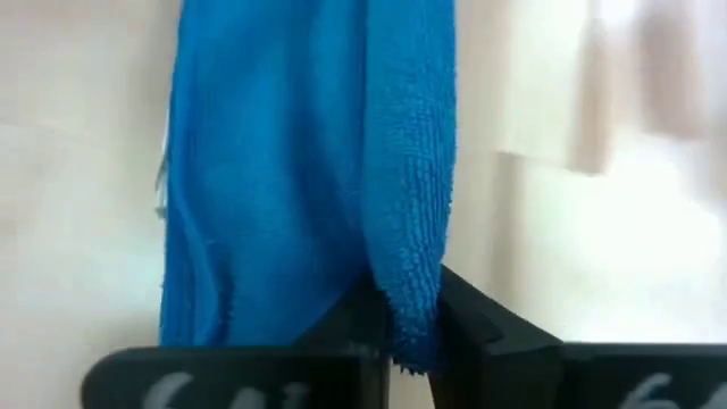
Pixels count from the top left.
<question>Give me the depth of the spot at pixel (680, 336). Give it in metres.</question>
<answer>0.135</answer>
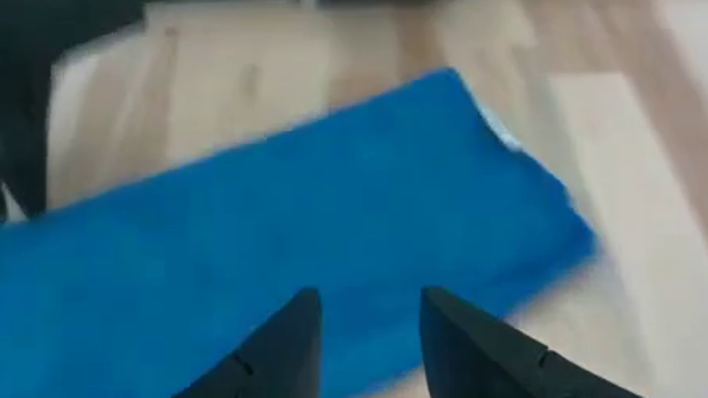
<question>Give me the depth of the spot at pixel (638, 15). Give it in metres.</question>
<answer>0.363</answer>
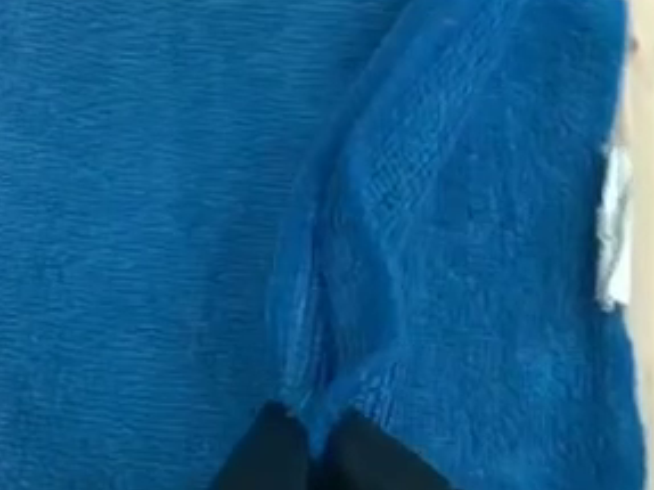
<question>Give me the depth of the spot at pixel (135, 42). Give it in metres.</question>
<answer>0.141</answer>
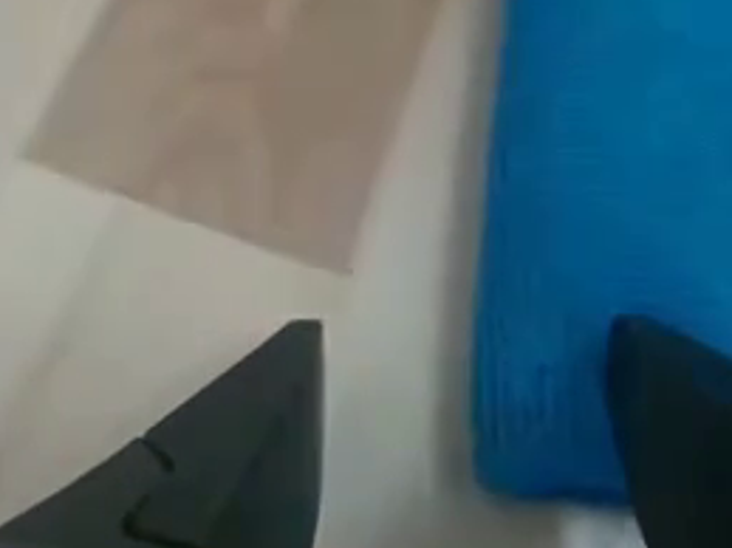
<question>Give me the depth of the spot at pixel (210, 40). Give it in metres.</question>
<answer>0.132</answer>
